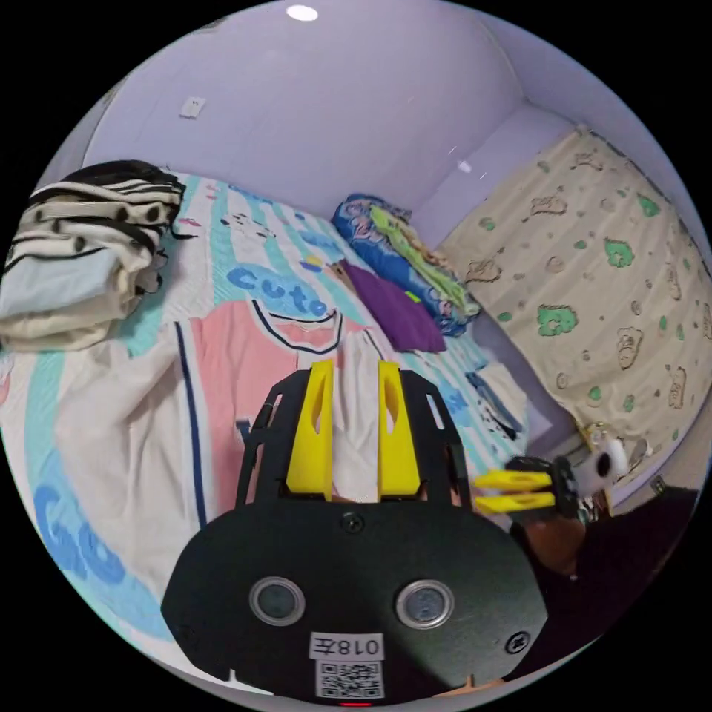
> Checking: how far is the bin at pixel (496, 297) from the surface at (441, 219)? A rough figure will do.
I'd need a view that shows the bin, and this one doesn't.
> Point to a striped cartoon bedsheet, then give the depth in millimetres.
(252, 245), 564 mm
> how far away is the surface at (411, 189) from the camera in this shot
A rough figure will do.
about 1462 mm
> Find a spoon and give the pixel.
No spoon in view, so I can't say.
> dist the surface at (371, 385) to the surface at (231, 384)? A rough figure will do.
about 298 mm
